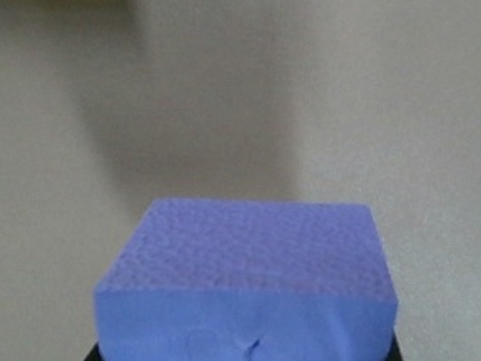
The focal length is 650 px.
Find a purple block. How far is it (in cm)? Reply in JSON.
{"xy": [246, 313], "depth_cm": 12.8}
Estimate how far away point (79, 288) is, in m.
0.258
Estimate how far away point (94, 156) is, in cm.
25.0
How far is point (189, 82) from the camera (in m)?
0.247
